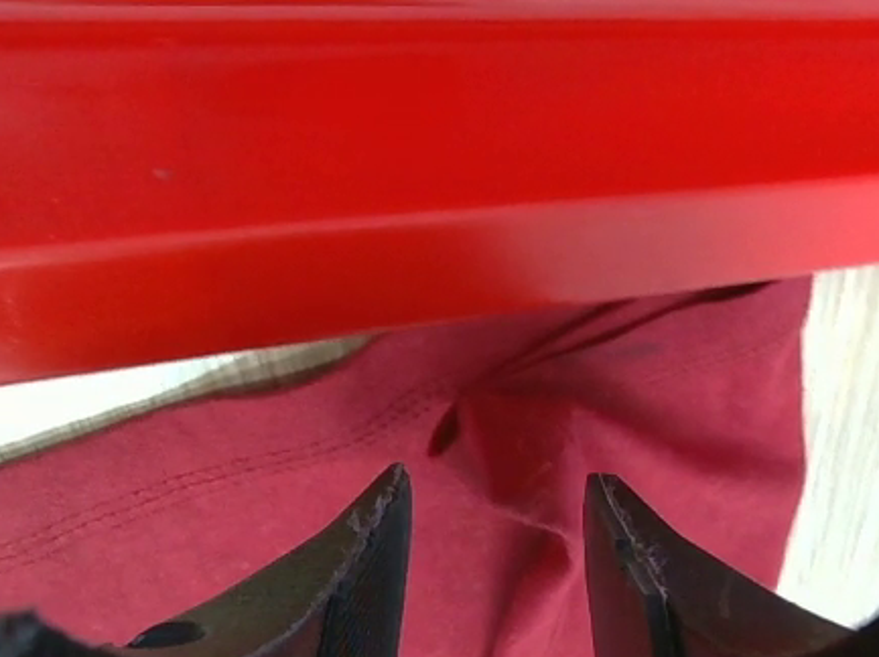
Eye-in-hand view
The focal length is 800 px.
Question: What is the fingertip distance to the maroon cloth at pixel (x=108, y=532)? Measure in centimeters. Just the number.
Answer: 8.8

